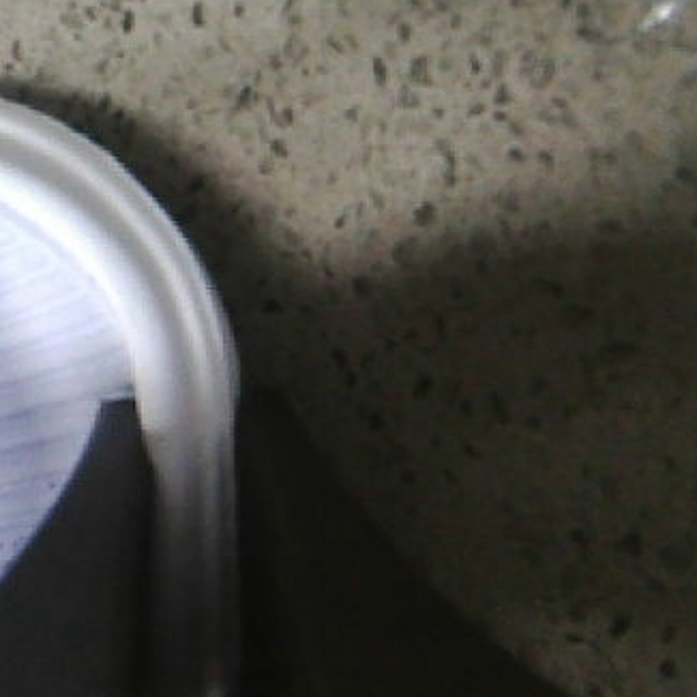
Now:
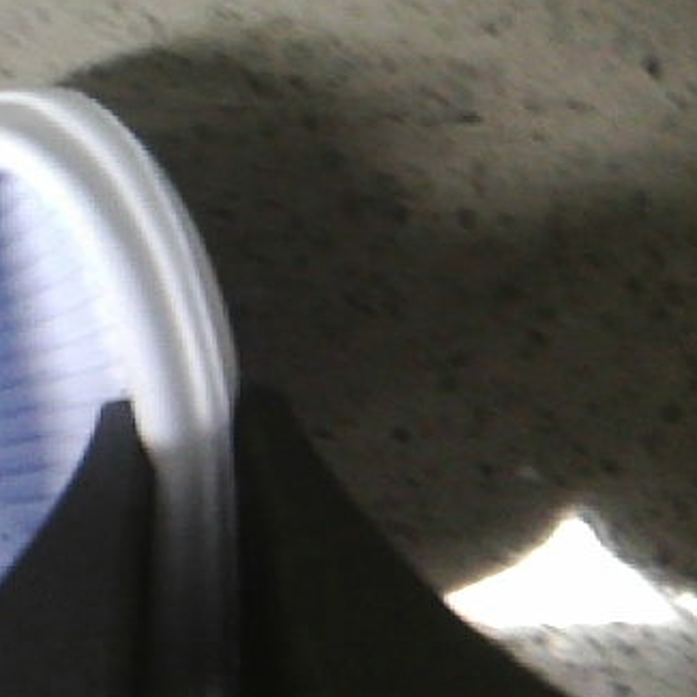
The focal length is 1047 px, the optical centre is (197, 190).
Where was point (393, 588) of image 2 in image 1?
on the gripper
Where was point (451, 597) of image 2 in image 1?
hidden
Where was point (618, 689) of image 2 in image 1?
hidden
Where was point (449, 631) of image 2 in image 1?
on the gripper
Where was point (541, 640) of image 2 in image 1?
hidden
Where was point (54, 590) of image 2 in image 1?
on the gripper
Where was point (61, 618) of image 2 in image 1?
on the gripper
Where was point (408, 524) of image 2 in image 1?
hidden
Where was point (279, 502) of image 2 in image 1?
on the gripper
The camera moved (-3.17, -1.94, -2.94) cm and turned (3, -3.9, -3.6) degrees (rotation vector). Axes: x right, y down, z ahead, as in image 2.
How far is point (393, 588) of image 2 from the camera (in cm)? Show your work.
Match in image 1: it moves with the camera, so can't triangulate
Estimated depth ≈ 7.6 cm
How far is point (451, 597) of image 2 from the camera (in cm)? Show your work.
Match in image 1: hidden, so can't triangulate
Estimated depth ≈ 16.1 cm
